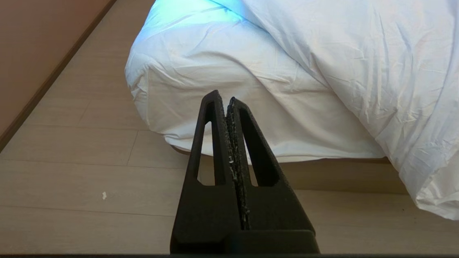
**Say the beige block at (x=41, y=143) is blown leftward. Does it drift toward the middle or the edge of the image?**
the edge

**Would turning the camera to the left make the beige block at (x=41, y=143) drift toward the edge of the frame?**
no

